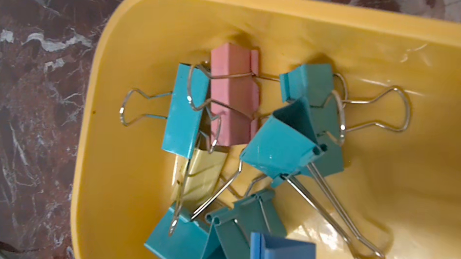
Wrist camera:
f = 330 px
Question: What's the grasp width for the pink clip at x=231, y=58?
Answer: About 2.8 cm.

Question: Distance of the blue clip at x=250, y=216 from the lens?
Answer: About 16.2 cm.

